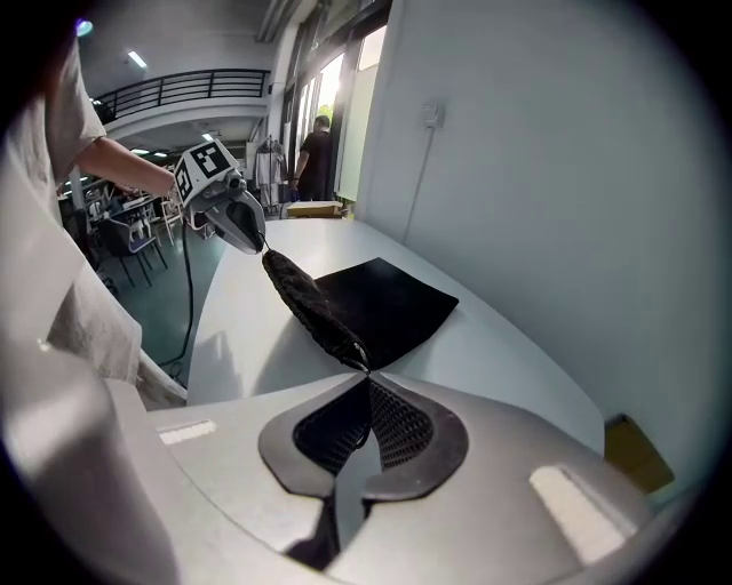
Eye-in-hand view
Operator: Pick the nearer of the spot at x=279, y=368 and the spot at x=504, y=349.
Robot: the spot at x=279, y=368
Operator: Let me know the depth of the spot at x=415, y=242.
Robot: 69.4 cm
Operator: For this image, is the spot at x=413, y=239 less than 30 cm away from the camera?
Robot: no
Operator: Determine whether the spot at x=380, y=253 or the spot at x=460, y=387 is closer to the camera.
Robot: the spot at x=460, y=387
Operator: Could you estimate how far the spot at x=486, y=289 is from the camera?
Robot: 50.1 cm
